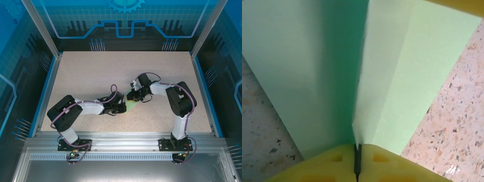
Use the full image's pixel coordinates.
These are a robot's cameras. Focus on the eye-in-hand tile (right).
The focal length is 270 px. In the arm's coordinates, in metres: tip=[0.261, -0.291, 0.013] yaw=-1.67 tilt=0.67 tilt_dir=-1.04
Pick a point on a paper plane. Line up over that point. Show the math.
Paper plane: pixel (314, 47)
Spot straight below the gripper: (352, 154)
Gap right in the image ≈ -0.015 m
Gap up in the image ≈ 0.039 m
Image right, in the arm's axes = (cos(yaw), sin(yaw)) = (cos(-1.67), sin(-1.67)) = (-0.099, -0.995)
Image up, in the arm's axes = (-sin(yaw), cos(yaw)) = (0.995, -0.099)
Move = gap right · image right + gap up · image up = -0.015 · (-0.099, -0.995) + 0.039 · (0.995, -0.099) = (0.040, 0.011) m
Goal = tip + move = (0.261, -0.291) + (0.040, 0.011) = (0.301, -0.280) m
Length of the move = √(0.040² + 0.011²) = 0.041 m
Lined up before moving (within 0.02 m)? 0.041 ≥ 0.02, so no
